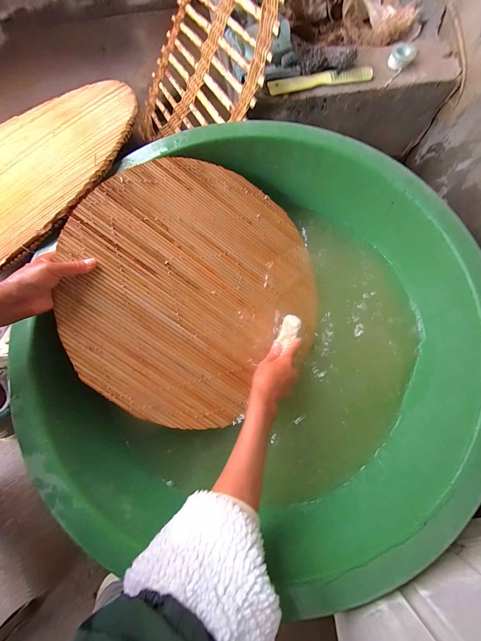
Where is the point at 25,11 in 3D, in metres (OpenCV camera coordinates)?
(-0.720, -1.035, 0.776)

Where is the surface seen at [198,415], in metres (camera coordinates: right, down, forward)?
(-0.075, 0.170, 0.413)

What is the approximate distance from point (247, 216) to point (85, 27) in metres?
1.057

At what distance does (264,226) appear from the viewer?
19.50 inches

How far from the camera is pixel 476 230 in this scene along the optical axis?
0.502 metres

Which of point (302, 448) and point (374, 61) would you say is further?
point (374, 61)

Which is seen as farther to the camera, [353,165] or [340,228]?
[340,228]

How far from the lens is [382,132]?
0.562 meters

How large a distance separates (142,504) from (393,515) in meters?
0.355

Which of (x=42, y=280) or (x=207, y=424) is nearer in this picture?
(x=42, y=280)

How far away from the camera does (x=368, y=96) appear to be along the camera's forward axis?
1.574 ft

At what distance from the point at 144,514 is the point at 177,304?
31.7 cm

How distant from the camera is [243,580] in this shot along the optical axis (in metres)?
0.192

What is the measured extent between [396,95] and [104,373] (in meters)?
0.785

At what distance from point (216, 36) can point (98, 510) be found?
926mm

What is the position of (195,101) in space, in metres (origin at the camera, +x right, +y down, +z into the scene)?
(-0.113, -0.545, 0.576)

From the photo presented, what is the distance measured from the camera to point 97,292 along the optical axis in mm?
371

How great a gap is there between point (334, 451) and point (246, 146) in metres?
0.601

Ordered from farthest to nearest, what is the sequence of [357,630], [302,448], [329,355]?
[329,355], [302,448], [357,630]

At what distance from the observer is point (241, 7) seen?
1.561 ft

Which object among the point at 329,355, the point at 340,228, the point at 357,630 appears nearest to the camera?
the point at 357,630

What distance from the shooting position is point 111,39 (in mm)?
816

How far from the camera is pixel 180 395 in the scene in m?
0.404
